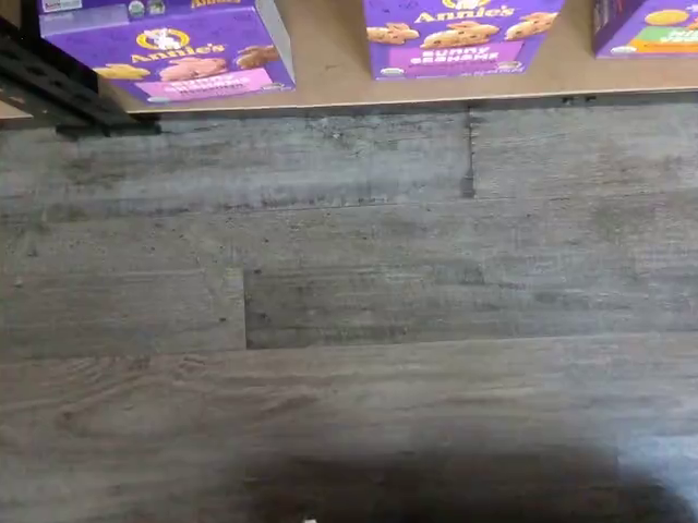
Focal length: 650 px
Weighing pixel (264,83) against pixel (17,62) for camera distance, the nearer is pixel (17,62).
